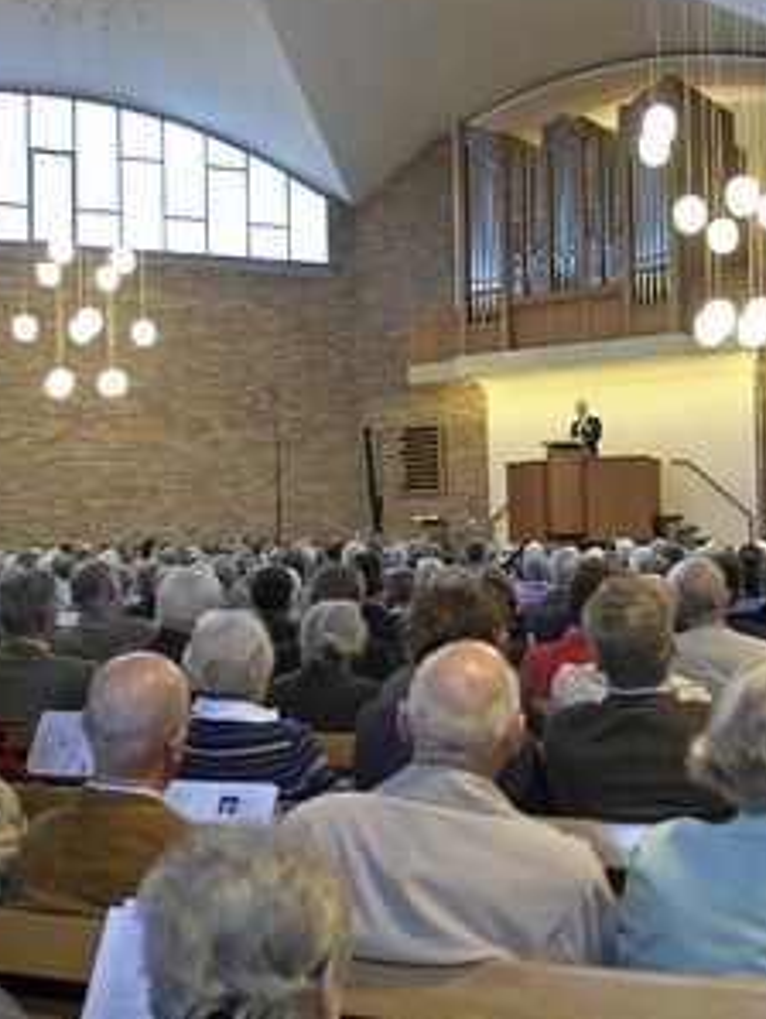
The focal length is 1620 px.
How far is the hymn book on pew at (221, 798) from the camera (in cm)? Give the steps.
Endpoints: (165, 799), (277, 803)
Real span ≈ 24.1 cm
Span in the image = sqrt((277 - 165)^2 + (803 - 799)^2) = 112 px
Depth = focal length * real span / span in the image = 1620 * 24.1 / 112 = 348.6 cm
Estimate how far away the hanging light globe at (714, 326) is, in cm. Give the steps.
Endpoints: (714, 298), (714, 348)
Real span ≈ 33.3 cm
Span in the image = 348 - 298 = 50 px
Depth = focal length * real span / span in the image = 1620 * 33.3 / 50 = 1078.9 cm
